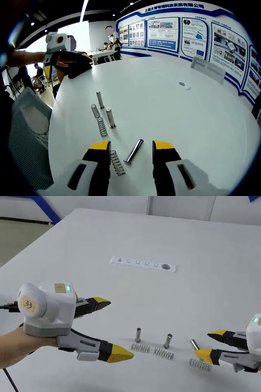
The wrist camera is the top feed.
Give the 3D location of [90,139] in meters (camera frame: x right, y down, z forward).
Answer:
(-0.095, 0.088, 0.168)

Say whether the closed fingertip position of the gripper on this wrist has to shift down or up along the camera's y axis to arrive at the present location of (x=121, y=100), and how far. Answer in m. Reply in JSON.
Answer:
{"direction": "up", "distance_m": 0.063}

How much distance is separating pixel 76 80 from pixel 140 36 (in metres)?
3.057

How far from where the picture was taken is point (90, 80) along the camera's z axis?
43.0 cm

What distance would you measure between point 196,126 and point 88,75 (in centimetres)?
62.4

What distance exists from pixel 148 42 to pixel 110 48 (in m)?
1.260

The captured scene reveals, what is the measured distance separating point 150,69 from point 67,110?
53.5cm

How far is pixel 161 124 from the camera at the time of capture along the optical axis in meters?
0.202

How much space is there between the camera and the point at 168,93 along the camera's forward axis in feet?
1.031

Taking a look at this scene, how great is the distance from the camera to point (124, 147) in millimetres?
158

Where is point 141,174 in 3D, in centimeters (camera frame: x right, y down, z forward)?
(1.7, 13.1, 11.2)

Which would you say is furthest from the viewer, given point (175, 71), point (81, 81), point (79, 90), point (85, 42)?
point (85, 42)

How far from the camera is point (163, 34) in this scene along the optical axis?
68.83 inches

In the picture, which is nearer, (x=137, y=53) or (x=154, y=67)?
(x=154, y=67)

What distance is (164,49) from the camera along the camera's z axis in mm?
2005

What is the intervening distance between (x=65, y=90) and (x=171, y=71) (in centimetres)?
68.1

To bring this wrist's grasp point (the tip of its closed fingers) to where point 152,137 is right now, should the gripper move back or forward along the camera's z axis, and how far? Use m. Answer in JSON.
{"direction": "forward", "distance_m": 0.050}

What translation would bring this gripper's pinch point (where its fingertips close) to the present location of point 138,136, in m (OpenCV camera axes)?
(0.010, 0.018, 0.053)

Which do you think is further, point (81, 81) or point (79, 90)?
point (81, 81)

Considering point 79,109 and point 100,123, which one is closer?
point 100,123

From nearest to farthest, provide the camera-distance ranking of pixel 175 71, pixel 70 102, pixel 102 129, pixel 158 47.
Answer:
1. pixel 102 129
2. pixel 70 102
3. pixel 175 71
4. pixel 158 47

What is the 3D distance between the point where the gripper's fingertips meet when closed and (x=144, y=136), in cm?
6.1

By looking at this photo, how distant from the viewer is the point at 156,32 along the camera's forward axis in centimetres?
189.7

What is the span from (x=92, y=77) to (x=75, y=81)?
12.8 centimetres

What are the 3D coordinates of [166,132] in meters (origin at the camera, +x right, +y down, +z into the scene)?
(0.082, 0.074, 0.184)

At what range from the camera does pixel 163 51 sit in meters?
2.069

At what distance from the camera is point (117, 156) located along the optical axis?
142mm
